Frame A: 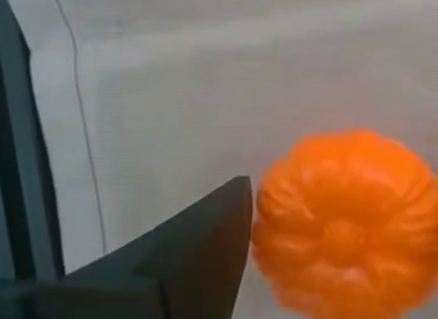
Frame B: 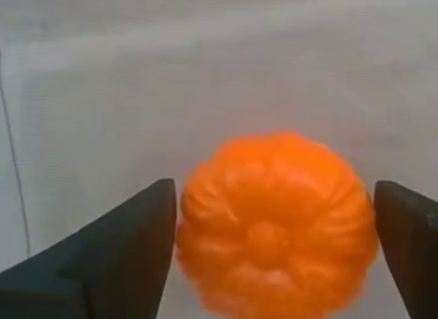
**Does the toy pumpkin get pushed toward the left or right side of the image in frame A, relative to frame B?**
Right

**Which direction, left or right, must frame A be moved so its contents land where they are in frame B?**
Left

